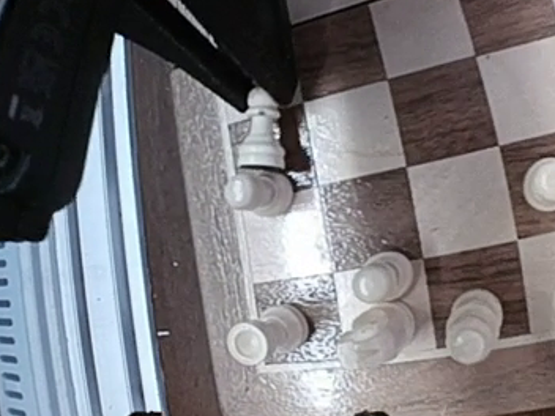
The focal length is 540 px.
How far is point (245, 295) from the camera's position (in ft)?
0.63

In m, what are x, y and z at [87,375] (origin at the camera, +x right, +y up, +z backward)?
(-0.095, -0.087, -0.254)

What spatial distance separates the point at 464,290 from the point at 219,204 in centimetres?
9.2

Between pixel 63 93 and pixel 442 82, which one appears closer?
pixel 63 93

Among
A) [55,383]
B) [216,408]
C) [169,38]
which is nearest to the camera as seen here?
[169,38]

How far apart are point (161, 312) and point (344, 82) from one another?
13.2cm

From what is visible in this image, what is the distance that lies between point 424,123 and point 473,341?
0.245ft

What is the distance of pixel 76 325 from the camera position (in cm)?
25.7

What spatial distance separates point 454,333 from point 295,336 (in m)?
0.06

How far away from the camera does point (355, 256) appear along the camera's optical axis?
17.5cm

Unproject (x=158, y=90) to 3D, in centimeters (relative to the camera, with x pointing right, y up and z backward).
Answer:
(-5.5, 5.4, -24.0)

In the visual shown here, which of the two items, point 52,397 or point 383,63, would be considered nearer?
point 383,63

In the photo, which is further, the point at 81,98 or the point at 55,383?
the point at 55,383

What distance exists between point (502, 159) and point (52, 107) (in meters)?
0.13

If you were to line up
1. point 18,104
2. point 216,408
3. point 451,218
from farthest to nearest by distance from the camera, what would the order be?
point 216,408 > point 451,218 > point 18,104

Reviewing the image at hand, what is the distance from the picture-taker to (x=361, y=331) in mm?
143

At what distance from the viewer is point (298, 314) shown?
180 mm

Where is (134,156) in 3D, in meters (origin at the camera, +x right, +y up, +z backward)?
(-0.067, 0.024, -0.245)

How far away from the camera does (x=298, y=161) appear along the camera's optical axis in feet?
0.60

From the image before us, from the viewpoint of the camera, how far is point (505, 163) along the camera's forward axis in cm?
15.5

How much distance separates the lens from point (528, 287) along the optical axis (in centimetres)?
15.2

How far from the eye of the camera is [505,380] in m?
0.15

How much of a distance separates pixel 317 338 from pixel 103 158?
0.462 ft
